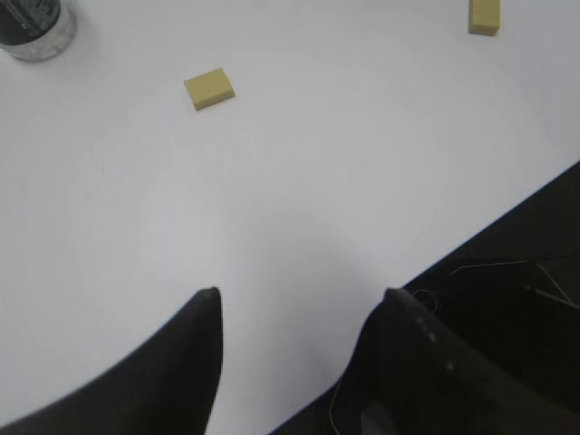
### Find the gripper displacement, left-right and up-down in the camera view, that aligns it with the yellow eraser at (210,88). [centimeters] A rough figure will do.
It needs 6 centimeters left and 3 centimeters up.

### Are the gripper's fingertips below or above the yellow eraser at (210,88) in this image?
The gripper's fingertips appear below the yellow eraser at (210,88) in the image.

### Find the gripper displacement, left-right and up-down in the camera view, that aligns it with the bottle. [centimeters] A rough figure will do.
It needs 18 centimeters left and 7 centimeters up.

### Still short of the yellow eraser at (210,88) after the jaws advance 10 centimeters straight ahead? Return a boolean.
true

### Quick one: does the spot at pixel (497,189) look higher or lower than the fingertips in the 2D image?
The spot at pixel (497,189) is higher in the 2D image.

